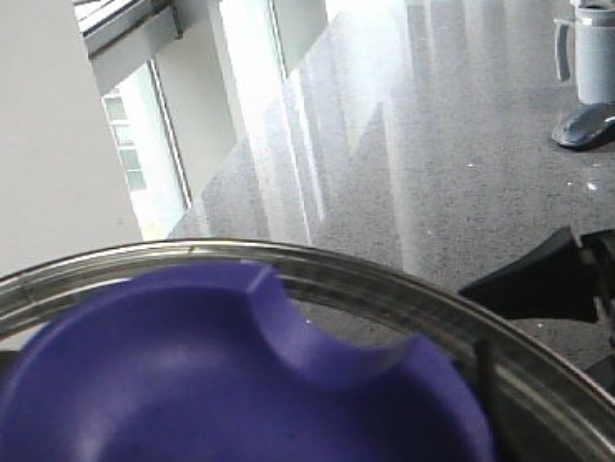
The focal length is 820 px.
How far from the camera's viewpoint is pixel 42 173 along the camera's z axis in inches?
28.32

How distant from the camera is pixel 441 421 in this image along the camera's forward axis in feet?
0.33

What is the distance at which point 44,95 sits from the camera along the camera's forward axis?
0.72m

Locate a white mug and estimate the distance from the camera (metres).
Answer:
(605, 49), 1.018 metres

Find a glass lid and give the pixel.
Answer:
(200, 298)

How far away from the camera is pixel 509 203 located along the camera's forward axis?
0.89 meters

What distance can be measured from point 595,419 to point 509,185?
76.1 cm

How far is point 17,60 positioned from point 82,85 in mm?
106

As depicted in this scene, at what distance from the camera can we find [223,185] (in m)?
1.05

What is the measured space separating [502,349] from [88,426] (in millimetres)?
108

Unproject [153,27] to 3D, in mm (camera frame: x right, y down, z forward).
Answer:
(-328, -436, 1712)

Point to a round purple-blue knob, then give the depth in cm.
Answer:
(233, 454), 10.3 cm

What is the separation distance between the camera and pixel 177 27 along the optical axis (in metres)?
1.80

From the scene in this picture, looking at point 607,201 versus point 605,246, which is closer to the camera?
point 605,246

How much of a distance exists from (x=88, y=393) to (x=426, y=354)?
43 millimetres

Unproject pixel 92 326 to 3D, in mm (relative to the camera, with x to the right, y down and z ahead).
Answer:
(-28, 12, 104)

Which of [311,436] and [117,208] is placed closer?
[311,436]

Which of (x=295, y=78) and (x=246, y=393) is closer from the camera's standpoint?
(x=246, y=393)

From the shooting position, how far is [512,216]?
870 mm

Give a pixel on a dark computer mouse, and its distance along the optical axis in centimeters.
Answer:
[595,127], 98.2 centimeters

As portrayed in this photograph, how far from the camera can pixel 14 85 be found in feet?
2.23
